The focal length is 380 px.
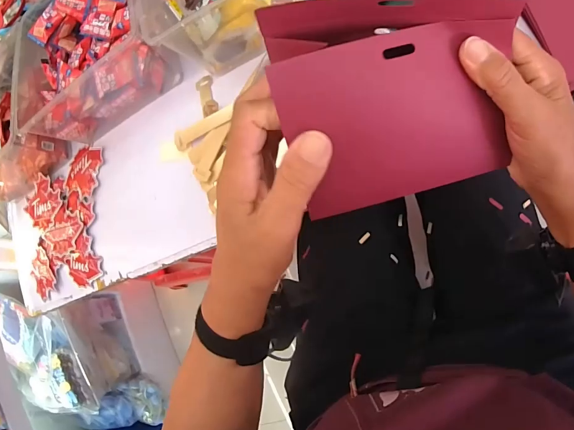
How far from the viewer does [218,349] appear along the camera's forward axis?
287mm

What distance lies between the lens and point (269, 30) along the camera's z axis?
0.198 meters

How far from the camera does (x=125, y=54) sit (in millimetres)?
459

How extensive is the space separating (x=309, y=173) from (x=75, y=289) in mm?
522

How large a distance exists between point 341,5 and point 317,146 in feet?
0.265

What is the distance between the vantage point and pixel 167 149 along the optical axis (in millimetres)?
520

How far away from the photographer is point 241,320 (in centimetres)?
27.2

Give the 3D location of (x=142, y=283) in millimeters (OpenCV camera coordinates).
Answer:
(-400, 197, 998)

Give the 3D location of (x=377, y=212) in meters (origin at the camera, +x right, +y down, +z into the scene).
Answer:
(0.116, -0.002, 0.486)

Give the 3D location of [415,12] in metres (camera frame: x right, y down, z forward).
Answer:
(0.070, -0.112, 0.183)

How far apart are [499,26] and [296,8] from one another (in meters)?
0.123

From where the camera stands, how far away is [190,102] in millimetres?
519

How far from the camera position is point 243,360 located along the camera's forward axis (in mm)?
294

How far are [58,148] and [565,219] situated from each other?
68.5 centimetres

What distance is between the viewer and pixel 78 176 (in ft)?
1.839

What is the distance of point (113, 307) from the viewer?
0.899m
